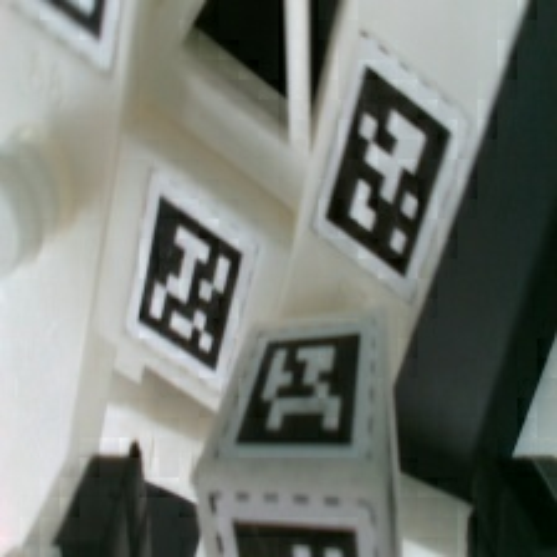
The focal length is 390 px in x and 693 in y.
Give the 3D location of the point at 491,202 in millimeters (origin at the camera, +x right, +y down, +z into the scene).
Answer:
(98, -19, 186)

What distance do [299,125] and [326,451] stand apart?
46 mm

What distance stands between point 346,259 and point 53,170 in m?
0.065

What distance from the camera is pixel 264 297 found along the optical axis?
0.092 metres

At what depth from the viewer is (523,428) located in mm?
212

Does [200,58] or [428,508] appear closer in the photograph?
[200,58]

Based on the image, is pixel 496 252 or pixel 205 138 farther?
pixel 496 252

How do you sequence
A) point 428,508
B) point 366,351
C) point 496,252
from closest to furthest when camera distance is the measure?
1. point 366,351
2. point 496,252
3. point 428,508

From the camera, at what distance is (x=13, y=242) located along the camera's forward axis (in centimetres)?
7.4

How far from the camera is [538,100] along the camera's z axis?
6.86 inches

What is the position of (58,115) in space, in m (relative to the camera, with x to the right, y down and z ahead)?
(-0.048, -0.019, 0.084)

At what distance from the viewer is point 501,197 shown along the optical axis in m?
0.185

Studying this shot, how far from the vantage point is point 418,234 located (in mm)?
87

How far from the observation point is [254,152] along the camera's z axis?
9.2 cm

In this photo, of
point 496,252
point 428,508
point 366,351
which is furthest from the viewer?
point 428,508

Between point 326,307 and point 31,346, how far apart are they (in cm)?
7.2

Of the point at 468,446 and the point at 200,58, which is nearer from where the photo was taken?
the point at 200,58

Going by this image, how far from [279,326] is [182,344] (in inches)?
1.02

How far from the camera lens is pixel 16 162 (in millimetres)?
78

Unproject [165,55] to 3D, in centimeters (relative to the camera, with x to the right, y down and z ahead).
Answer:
(-2.6, -2.8, 8.9)

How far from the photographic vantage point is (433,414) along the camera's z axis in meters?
0.213
